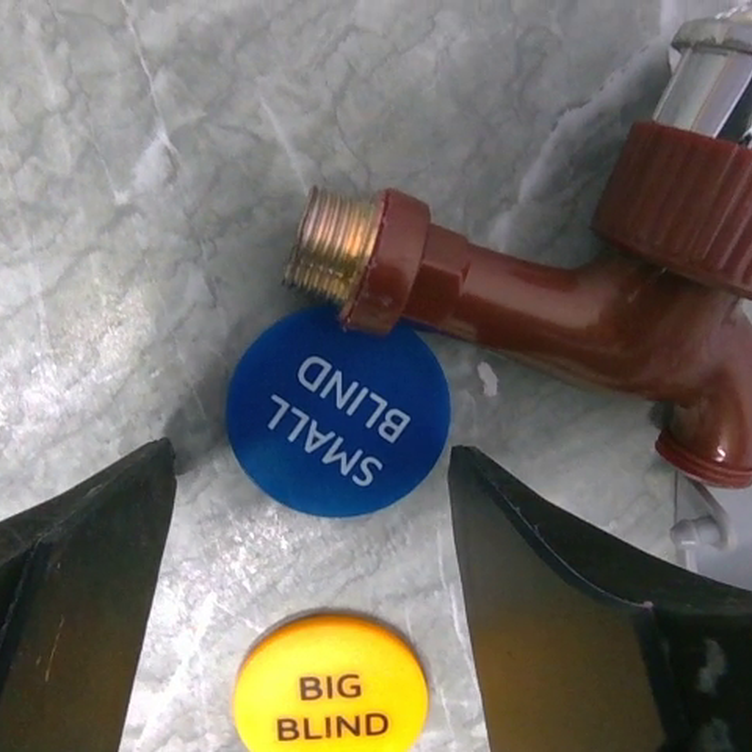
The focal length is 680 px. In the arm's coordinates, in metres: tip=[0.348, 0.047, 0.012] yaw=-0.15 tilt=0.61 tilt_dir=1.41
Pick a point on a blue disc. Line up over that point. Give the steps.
Blue disc: at (339, 403)
Going straight down, the gripper lands at: (308, 457)
Error right in the picture ≈ 0.006 m
Error up in the picture ≈ 0.012 m
Picture right, in the arm's axes = (cos(yaw), sin(yaw)) = (cos(-0.15), sin(-0.15)) = (0.989, -0.149)
Picture up, in the arm's axes = (-sin(yaw), cos(yaw)) = (0.149, 0.989)
Move = error right × picture right + error up × picture up = 0.006 × (0.989, -0.149) + 0.012 × (0.149, 0.989) = (0.008, 0.011) m
Goal = tip + move = (0.348, 0.047) + (0.008, 0.011) = (0.356, 0.058) m
Length of the move = √(0.008² + 0.011²) = 0.014 m
Lined up before moving (within 0.02 m)? 0.014 < 0.02, so yes
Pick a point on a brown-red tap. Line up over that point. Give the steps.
Brown-red tap: at (726, 196)
Going straight down, the gripper lands at: (308, 457)
Error right in the picture ≈ 0.067 m
Error up in the picture ≈ 0.056 m
Picture right, in the arm's axes = (cos(yaw), sin(yaw)) = (cos(-0.15), sin(-0.15)) = (0.989, -0.149)
Picture up, in the arm's axes = (-sin(yaw), cos(yaw)) = (0.149, 0.989)
Move = error right × picture right + error up × picture up = 0.067 × (0.989, -0.149) + 0.056 × (0.149, 0.989) = (0.075, 0.045) m
Goal = tip + move = (0.348, 0.047) + (0.075, 0.045) = (0.423, 0.092) m
Length of the move = √(0.075² + 0.045²) = 0.087 m
Lined up before moving (within 0.02 m)? 0.087 ≥ 0.02, so no
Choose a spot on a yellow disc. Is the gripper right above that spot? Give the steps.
Yellow disc: at (329, 685)
Going straight down, the gripper lands at: (308, 457)
Error right in the picture ≈ 0.004 m
Error up in the picture ≈ -0.061 m
Picture right, in the arm's axes = (cos(yaw), sin(yaw)) = (cos(-0.15), sin(-0.15)) = (0.989, -0.149)
Picture up, in the arm's axes = (-sin(yaw), cos(yaw)) = (0.149, 0.989)
Move = error right × picture right + error up × picture up = 0.004 × (0.989, -0.149) + (-0.061) × (0.149, 0.989) = (-0.005, -0.061) m
Goal = tip + move = (0.348, 0.047) + (-0.005, -0.061) = (0.343, -0.014) m
Length of the move = √((-0.005)² + (-0.061)²) = 0.061 m
Lined up (within 0.02 m)? 0.061 ≥ 0.02, so no
